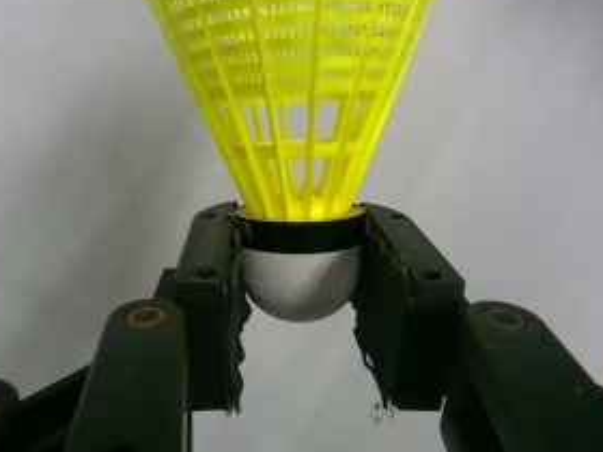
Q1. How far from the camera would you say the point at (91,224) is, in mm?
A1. 176 mm.

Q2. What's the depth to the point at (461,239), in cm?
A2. 21.2 cm.

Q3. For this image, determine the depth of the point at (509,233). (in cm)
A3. 21.8 cm.

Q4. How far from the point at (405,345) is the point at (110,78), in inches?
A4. 6.3 in.

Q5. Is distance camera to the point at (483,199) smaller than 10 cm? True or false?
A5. False.

